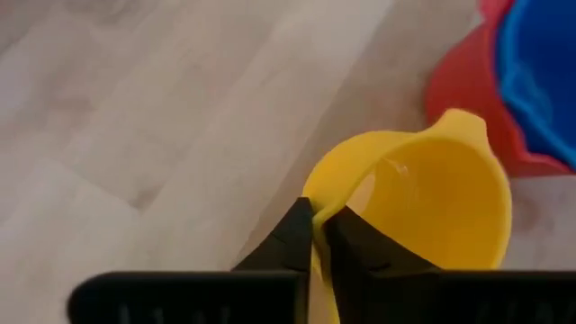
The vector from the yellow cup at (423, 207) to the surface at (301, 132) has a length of 0.068 m.
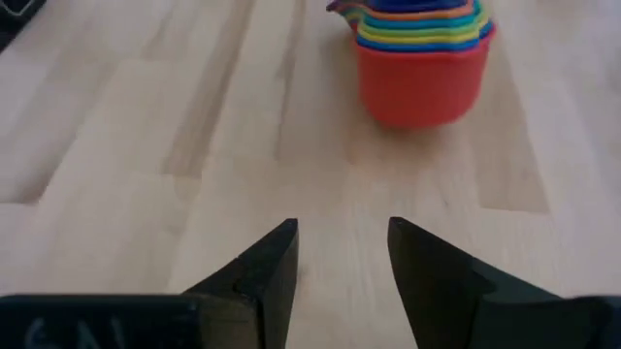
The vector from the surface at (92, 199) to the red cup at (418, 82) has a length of 0.213 m.
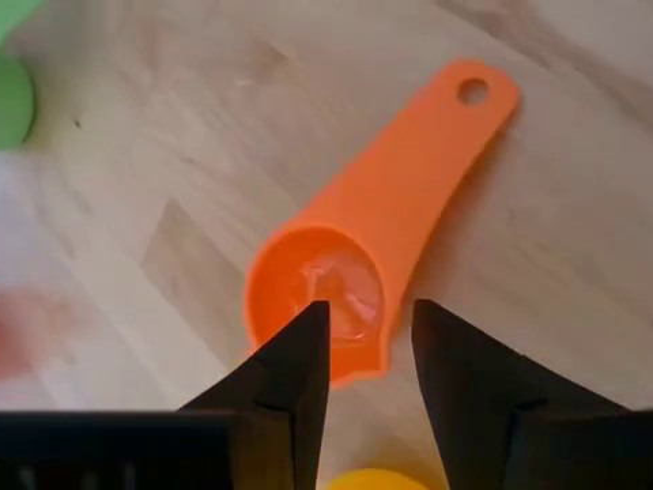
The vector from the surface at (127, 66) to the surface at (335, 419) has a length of 0.218 m.
